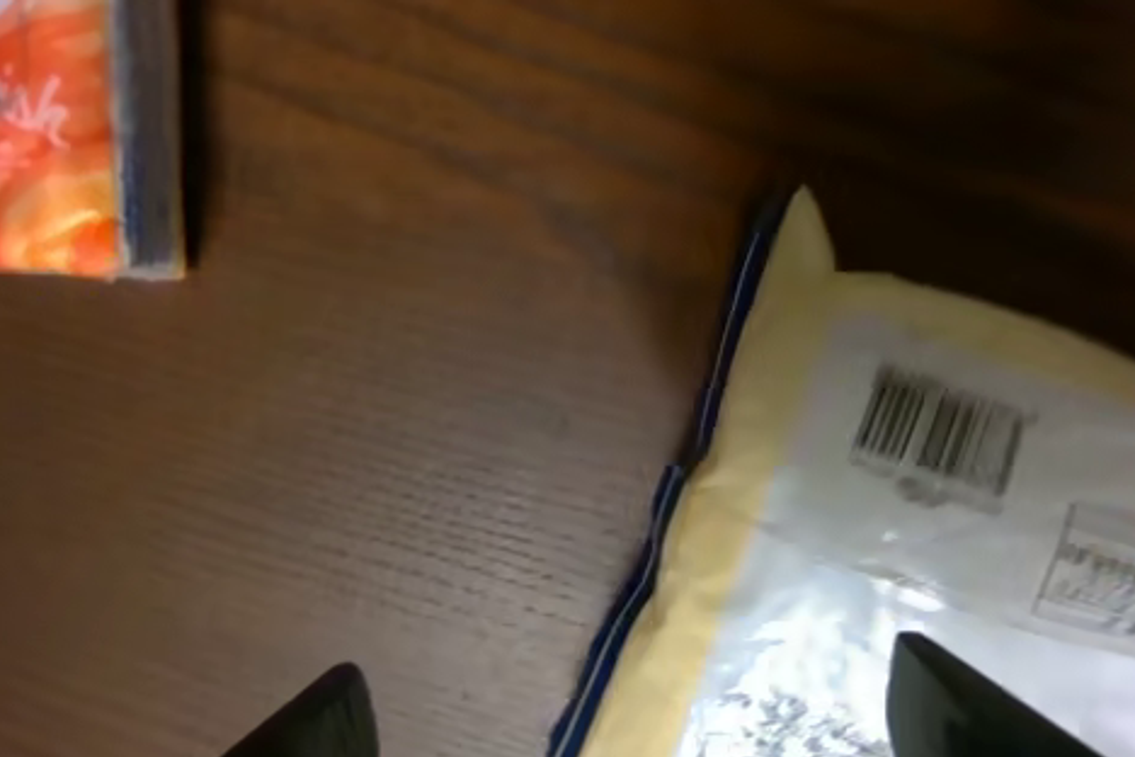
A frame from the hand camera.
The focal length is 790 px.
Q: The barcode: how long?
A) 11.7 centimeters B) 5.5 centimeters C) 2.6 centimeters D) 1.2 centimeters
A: C) 2.6 centimeters
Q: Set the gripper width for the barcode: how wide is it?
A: 1.5 centimeters
